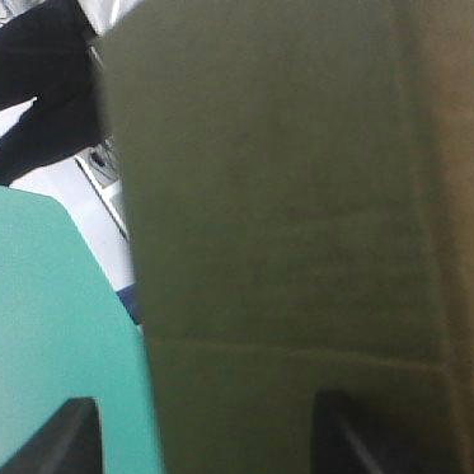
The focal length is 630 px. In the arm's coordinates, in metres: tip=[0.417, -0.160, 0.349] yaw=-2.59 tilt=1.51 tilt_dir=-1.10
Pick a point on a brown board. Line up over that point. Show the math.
Brown board: pixel (308, 192)
Spot straight below the gripper: (209, 438)
Error right in the image ~ -0.022 m (measured in the arm's xy plane; from this camera angle, the point appears right of the landing spot)
Error up in the image ~ 0.021 m
Image right, in the arm's axes = (cos(yaw), sin(yaw)) = (cos(-2.59), sin(-2.59)) = (-0.852, -0.524)
Image up, in the arm's axes = (-sin(yaw), cos(yaw)) = (0.524, -0.852)
Move = error right * image right + error up * image up = -0.022 * (-0.852, -0.524) + 0.021 * (0.524, -0.852) = (0.030, -0.006) m
Target = tip + move = (0.417, -0.160) + (0.030, -0.006) = (0.447, -0.166) m
Distance to move = sqrt(0.030**2 + (-0.006)**2) = 0.031 m
Lined up before the move (within 0.02 m)? 0.031 >= 0.02, so no
